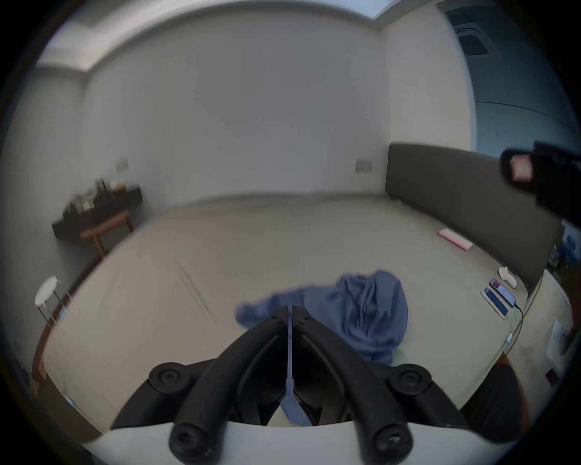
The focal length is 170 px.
The camera's distance to the spot at pixel (140, 219) comes out to 123.1 cm.
From where the picture was taken, the spot at pixel (198, 168) is about 116.9 cm away.
The scene depth at the spot at pixel (256, 113) is 106.9 cm.
